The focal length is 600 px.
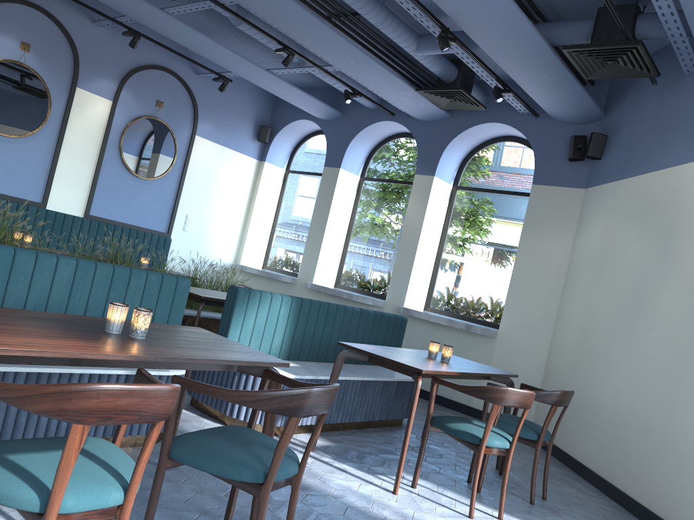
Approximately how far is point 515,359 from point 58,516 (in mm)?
5557

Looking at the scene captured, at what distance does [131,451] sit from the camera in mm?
3273

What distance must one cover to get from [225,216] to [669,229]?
252 inches

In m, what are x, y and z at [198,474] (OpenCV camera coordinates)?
(-0.78, 1.13, 3.17)

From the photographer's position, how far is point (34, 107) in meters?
6.98

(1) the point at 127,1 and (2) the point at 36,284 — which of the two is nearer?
(2) the point at 36,284

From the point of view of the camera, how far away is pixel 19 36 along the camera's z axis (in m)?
6.75

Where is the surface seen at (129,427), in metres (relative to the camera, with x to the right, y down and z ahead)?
(-1.17, 0.91, 3.25)

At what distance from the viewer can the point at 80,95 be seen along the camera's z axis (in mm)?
7368

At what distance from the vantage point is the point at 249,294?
4288 millimetres

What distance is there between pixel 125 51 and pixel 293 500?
6.98 metres

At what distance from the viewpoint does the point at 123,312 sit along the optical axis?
95.8 inches

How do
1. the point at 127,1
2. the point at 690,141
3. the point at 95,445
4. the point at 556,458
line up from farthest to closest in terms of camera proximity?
the point at 127,1
the point at 556,458
the point at 690,141
the point at 95,445

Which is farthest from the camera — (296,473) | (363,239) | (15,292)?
(363,239)

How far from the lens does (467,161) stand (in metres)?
7.83

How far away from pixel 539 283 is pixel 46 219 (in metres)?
5.78

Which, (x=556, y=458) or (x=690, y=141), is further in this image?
(x=556, y=458)

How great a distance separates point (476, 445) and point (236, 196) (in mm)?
6708

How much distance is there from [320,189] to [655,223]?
4.85 m

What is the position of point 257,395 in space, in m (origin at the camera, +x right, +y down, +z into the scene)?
(-0.31, 0.47, 2.06)

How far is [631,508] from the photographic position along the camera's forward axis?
4.36 m

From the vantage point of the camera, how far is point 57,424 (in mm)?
2960

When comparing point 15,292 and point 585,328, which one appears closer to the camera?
point 15,292
